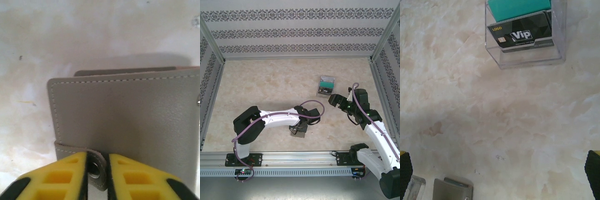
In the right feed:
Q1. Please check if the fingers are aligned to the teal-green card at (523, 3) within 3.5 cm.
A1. no

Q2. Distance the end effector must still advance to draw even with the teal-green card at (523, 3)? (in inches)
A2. Close to 8 in.

